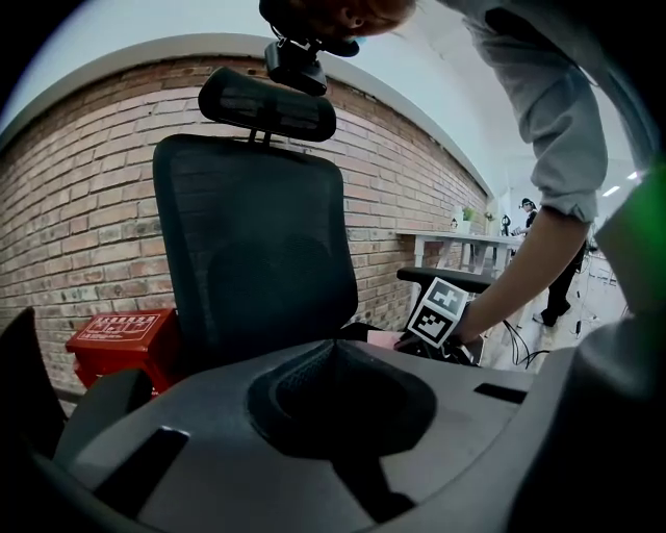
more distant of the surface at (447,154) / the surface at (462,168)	the surface at (462,168)
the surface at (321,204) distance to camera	0.446 meters
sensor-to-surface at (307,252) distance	0.410 meters
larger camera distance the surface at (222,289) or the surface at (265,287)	the surface at (265,287)
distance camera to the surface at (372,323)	0.885 meters
